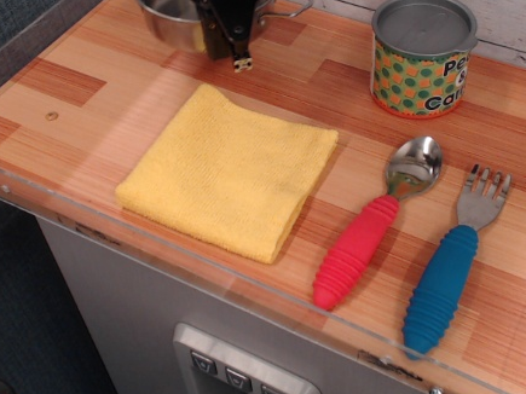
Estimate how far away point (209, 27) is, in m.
0.437
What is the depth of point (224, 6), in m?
0.419
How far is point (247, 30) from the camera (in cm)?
41.0
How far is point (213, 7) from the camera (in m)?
0.418
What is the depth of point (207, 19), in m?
0.433
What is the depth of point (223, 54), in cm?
47.7
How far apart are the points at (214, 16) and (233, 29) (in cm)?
2.9
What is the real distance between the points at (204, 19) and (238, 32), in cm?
3.5
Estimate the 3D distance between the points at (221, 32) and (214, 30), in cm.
0.5
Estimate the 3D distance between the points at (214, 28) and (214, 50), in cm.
2.3
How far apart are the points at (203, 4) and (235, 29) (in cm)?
6.0
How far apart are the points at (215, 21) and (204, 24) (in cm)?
0.9
